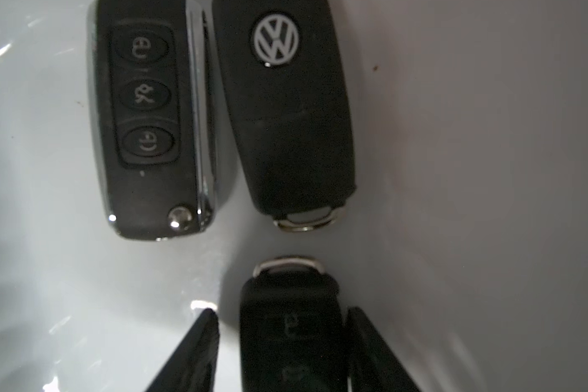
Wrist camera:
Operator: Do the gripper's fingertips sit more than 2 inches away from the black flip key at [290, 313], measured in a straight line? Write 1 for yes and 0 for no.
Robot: 0
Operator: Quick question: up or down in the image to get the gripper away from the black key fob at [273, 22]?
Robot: Down
